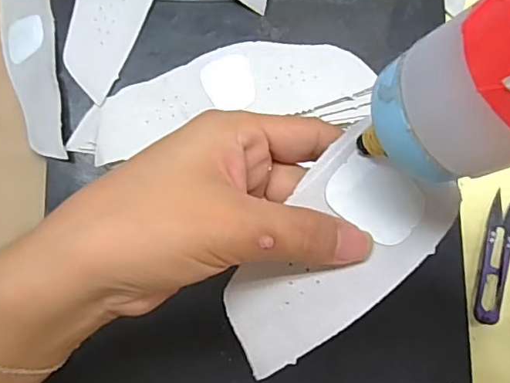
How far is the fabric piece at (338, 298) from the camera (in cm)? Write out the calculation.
Edge pixels: (258, 380), (454, 183)
Real size: about 11.7 cm
Size in the image = sqrt((454 - 258)^2 + (380 - 183)^2) = 278 px
Focal length: about 510 px
Depth = focal length * real size / size in the image = 510 * 11.7 / 278 = 21.5 cm
